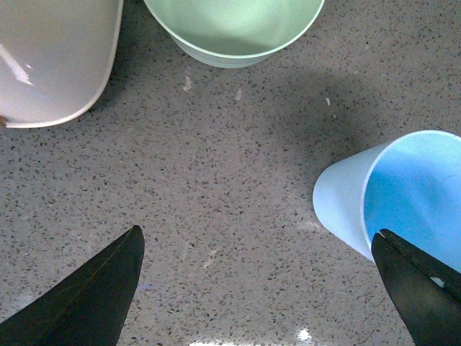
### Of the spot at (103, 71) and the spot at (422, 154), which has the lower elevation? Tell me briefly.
Of the spot at (103, 71) and the spot at (422, 154), the spot at (103, 71) is lower.

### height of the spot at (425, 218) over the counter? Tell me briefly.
The spot at (425, 218) is 5.0 cm above the counter.

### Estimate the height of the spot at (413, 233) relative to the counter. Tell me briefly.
Relative to the counter, the height of the spot at (413, 233) is 4.4 cm.

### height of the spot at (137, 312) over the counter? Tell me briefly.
Relative to the counter, the height of the spot at (137, 312) is 0.0 cm.

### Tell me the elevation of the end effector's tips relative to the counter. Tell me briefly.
To bring its tips level with the counter, the hand must descend 11.0 cm.

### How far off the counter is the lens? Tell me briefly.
The lens's height over the counter is 21.0 cm.

